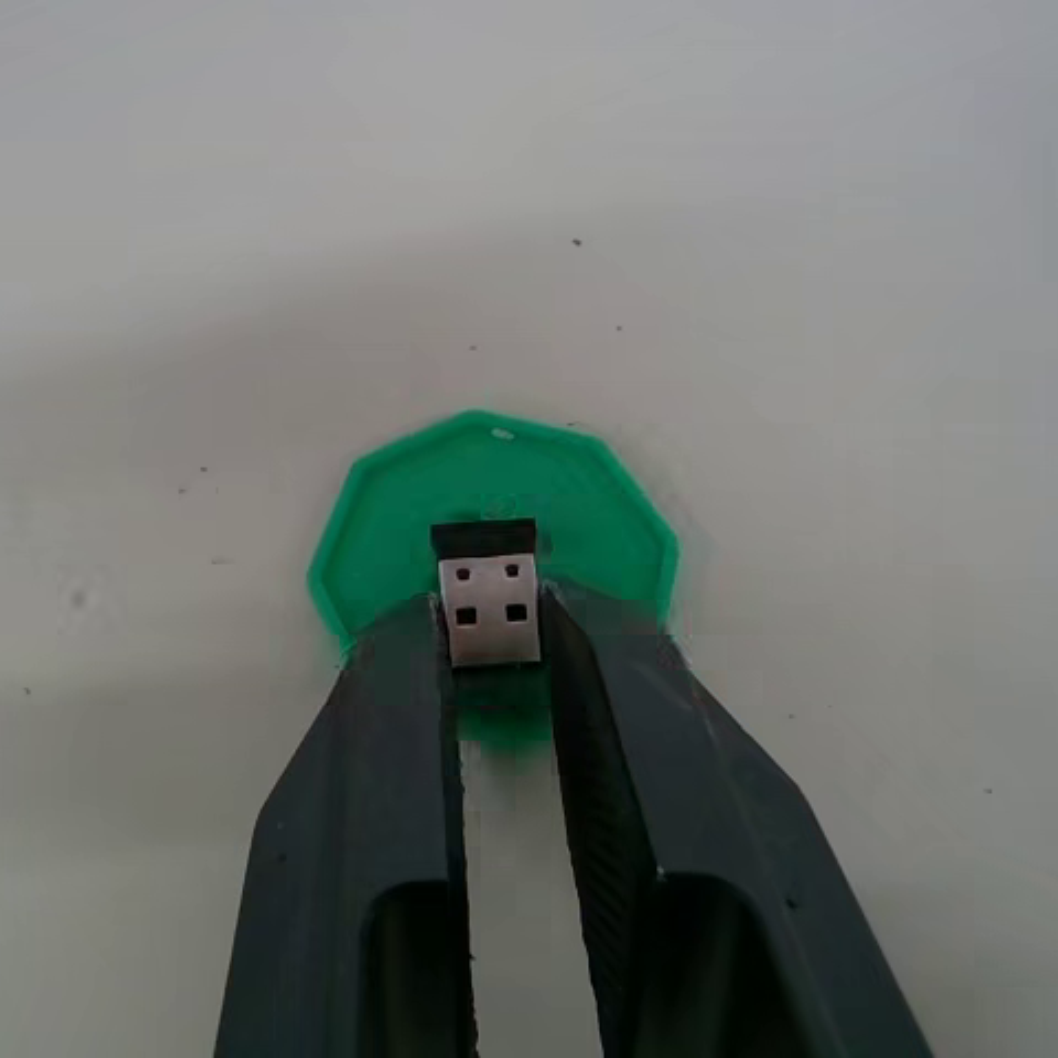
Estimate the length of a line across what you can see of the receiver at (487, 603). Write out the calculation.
Physical size ≈ 1.7 cm
Opposite edges: (482, 520), (492, 663)
Size in the image = √((492 − 482)² + (663 − 520)²) = 143 px
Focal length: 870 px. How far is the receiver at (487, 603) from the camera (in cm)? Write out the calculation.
Distance = focal length × physical size / size in the image = 870 × 1.7 / 143 = 10.3 cm
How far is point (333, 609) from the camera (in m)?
0.113
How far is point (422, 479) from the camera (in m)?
0.122
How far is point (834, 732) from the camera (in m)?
0.103
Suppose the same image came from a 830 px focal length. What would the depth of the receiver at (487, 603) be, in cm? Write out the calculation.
Distance = focal length × physical size / size in the image = 830 × 1.7 / 143 = 9.9 cm
